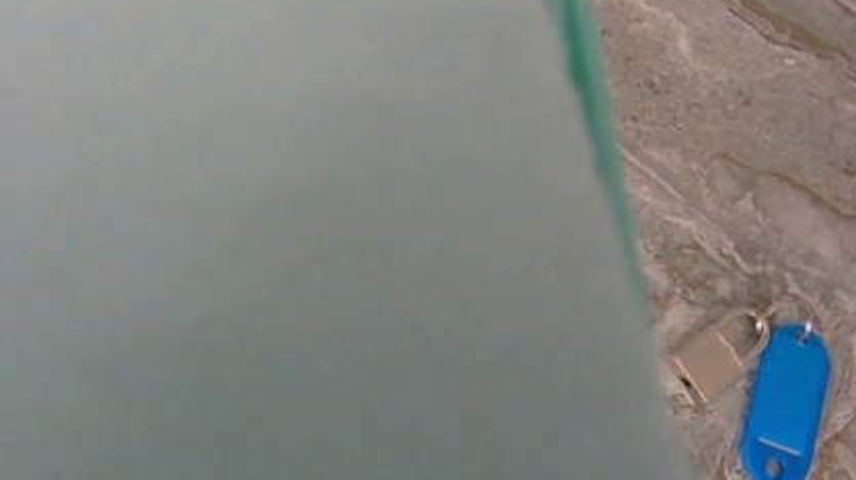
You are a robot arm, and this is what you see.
In the real world, how wide is the small padlock near (717,355)?
1.8 cm
Whats the length of the small padlock near (717,355)
(a) 3.2 cm
(b) 9.9 cm
(c) 5.6 cm
a
So how far is the small padlock near (717,355) from the blue tag near (785,415)?
(a) 5.0 cm
(b) 2.6 cm
(c) 7.1 cm
(d) 3.6 cm
b
